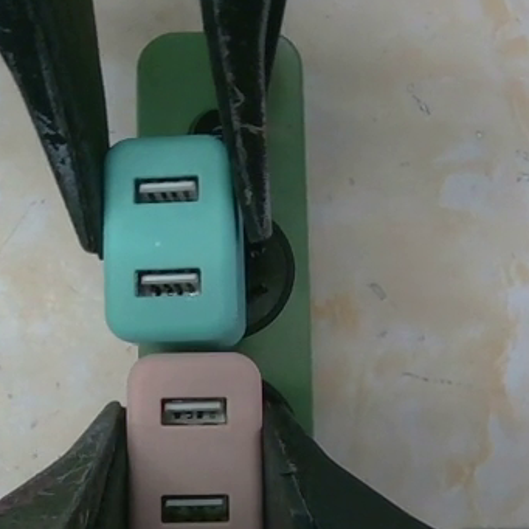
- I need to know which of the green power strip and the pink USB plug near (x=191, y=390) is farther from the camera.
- The green power strip is deeper.
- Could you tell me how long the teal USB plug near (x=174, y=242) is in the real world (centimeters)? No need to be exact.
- 4 cm.
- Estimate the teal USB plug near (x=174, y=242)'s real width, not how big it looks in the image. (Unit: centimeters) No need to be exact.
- Probably around 3 cm.
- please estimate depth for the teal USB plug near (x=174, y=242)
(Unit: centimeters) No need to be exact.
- About 13 cm from the camera.
